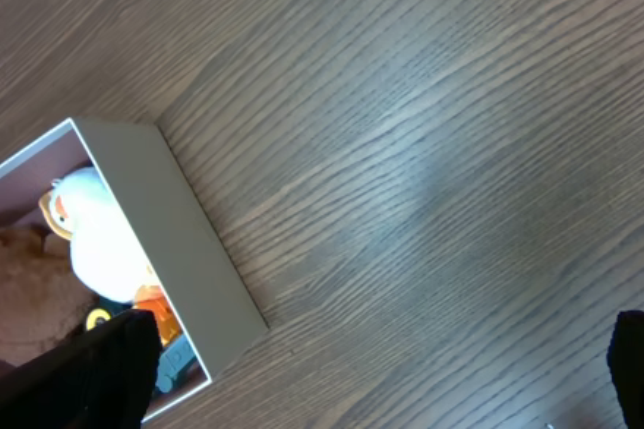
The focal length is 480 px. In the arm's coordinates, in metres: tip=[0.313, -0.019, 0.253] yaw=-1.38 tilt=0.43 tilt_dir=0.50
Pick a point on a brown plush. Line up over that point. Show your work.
Brown plush: at (15, 299)
Going straight down, the gripper lands at: (427, 204)
Error right in the picture ≈ -0.280 m
Error up in the picture ≈ -0.064 m
Picture right, in the arm's axes = (cos(yaw), sin(yaw)) = (cos(-1.38), sin(-1.38)) = (0.190, -0.982)
Picture up, in the arm's axes = (-sin(yaw), cos(yaw)) = (0.982, 0.190)
Move = error right × picture right + error up × picture up = -0.280 × (0.190, -0.982) + (-0.064) × (0.982, 0.190) = (-0.116, 0.263) m
New position = tip + move = (0.313, -0.019) + (-0.116, 0.263) = (0.197, 0.244) m
Length of the move = √((-0.116)² + 0.263²) = 0.287 m
Lined up before the move (within 0.02 m)? 0.287 ≥ 0.02, so no
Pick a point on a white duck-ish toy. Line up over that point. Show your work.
White duck-ish toy: at (82, 211)
Going straight down, the gripper lands at: (427, 204)
Error right in the picture ≈ -0.237 m
Error up in the picture ≈ -0.004 m
Picture right, in the arm's axes = (cos(yaw), sin(yaw)) = (cos(-1.38), sin(-1.38)) = (0.190, -0.982)
Picture up, in the arm's axes = (-sin(yaw), cos(yaw)) = (0.982, 0.190)
Move = error right × picture right + error up × picture up = -0.237 × (0.190, -0.982) + (-0.004) × (0.982, 0.190) = (-0.049, 0.232) m
New position = tip + move = (0.313, -0.019) + (-0.049, 0.232) = (0.264, 0.213) m
Length of the move = √((-0.049)² + 0.232²) = 0.237 m
Lined up before the move (within 0.02 m)? 0.237 ≥ 0.02, so no
